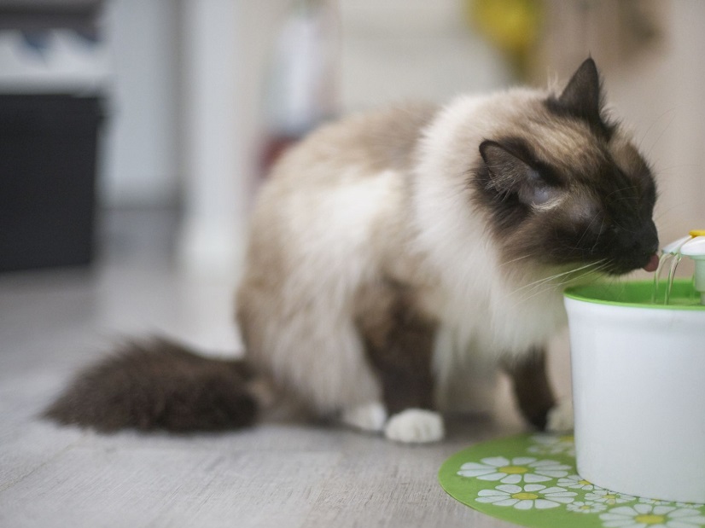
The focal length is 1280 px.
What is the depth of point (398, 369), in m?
0.95
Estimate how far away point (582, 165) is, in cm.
84.5
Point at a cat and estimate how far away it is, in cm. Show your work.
Pixel: (404, 268)
Edge pixels: (62, 421), (638, 153)
Size in the image = √((638 − 62)² + (421 − 153)²) = 635 px
True size ≈ 47.0 cm
Distance from the camera = focal length × true size ÷ size in the image = 1280 × 47.0 ÷ 635 = 94.7 cm
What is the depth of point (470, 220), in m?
0.87
